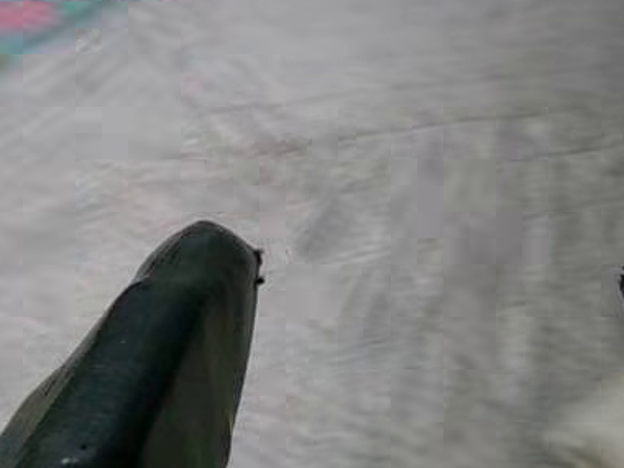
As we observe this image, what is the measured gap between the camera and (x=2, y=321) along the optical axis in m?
0.526

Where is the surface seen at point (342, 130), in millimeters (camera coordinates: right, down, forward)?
(36, -117, 764)

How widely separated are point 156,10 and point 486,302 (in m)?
0.675

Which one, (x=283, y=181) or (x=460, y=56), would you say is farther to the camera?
(x=460, y=56)

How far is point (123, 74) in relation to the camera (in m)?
0.833

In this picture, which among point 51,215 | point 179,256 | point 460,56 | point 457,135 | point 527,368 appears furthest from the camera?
point 460,56

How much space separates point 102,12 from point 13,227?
46.7 cm

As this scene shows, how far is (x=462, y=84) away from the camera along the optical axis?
86.8 centimetres

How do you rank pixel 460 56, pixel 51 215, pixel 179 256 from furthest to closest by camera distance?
pixel 460 56 > pixel 51 215 > pixel 179 256

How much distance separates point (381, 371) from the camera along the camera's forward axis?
1.633 ft

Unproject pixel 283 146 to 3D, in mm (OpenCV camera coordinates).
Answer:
(-30, -93, 729)

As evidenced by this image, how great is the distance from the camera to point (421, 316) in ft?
1.781

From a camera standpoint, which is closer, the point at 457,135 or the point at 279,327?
the point at 279,327

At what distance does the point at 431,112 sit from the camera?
31.76 inches

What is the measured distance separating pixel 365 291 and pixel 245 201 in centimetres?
16.1

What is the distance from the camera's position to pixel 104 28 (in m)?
0.922

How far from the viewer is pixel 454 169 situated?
715 mm

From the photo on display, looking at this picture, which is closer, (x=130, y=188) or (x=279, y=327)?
(x=279, y=327)

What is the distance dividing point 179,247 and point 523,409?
445 millimetres

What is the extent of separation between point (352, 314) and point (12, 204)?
0.327 meters

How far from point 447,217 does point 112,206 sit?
0.315 meters

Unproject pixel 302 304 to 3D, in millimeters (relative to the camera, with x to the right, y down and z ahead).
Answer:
(-6, 58, 547)

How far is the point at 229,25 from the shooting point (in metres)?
0.958
